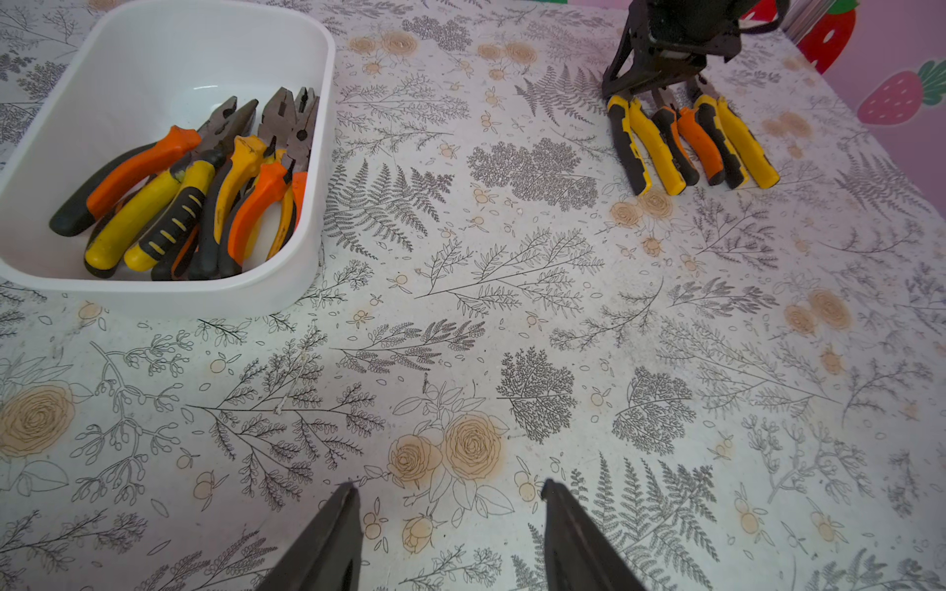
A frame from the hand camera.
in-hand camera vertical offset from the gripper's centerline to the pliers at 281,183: 0.056m up
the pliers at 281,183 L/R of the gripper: left
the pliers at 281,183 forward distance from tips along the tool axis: 0.179m
